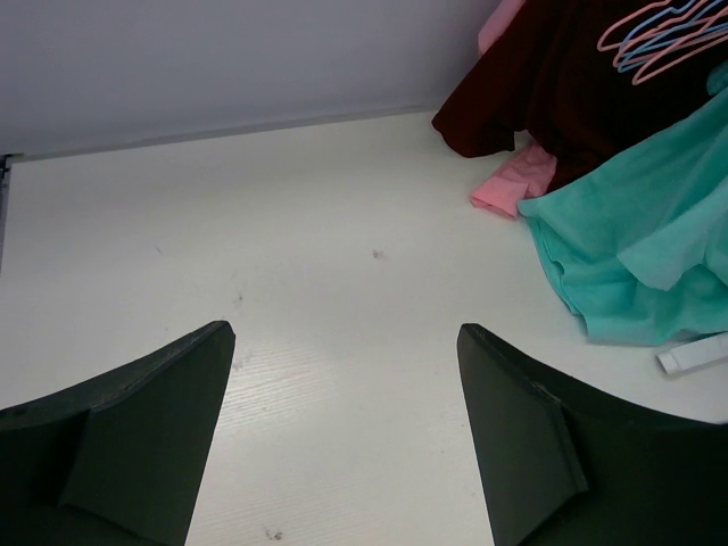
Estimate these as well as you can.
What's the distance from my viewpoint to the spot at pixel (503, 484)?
0.101 meters.
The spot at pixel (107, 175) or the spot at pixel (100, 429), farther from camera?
The spot at pixel (107, 175).
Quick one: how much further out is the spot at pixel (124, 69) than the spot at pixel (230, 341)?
0.444 meters.
